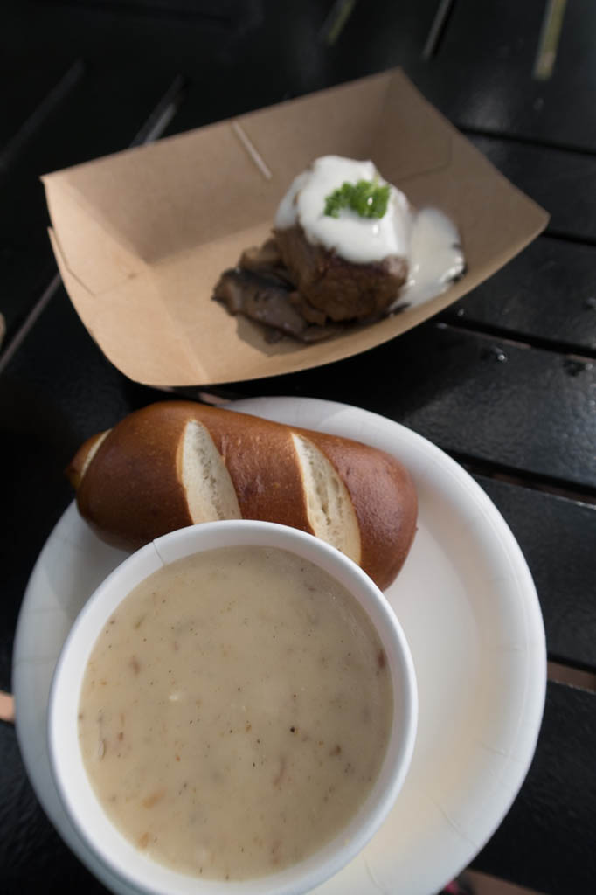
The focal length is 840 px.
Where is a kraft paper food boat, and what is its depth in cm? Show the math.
Pixel: (229, 206)
Edges: (65, 281), (487, 163)
Size in pixels = √((487 - 65)² + (281 - 163)²) = 438 px
True size ≈ 18.3 cm
Distance from the camera = focal length × true size / size in pixels = 840 × 18.3 / 438 = 35.1 cm
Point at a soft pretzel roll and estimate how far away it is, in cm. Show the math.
Pixel: (245, 482)
Edges: (72, 460), (416, 506)
Size in pixels = √((416 - 72)² + (506 - 460)²) = 347 px
True size ≈ 10.8 cm
Distance from the camera = focal length × true size / size in pixels = 840 × 10.8 / 347 = 26.1 cm
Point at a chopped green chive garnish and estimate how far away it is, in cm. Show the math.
Pixel: (359, 198)
Edges: (325, 202), (388, 196)
Size in pixels = √((388 - 325)² + (202 - 196)²) = 63 px
True size ≈ 2.5 cm
Distance from the camera = focal length × true size / size in pixels = 840 × 2.5 / 63 = 33.3 cm
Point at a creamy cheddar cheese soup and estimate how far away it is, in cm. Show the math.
Pixel: (234, 713)
Edges: (183, 871), (286, 552)
Size in pixels = √((286 - 183)² + (871 - 552)²) = 335 px
True size ≈ 8.6 cm
Distance from the camera = focal length × true size / size in pixels = 840 × 8.6 / 335 = 21.6 cm
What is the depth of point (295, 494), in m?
0.257
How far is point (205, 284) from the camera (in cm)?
35.3
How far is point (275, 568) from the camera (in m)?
0.224
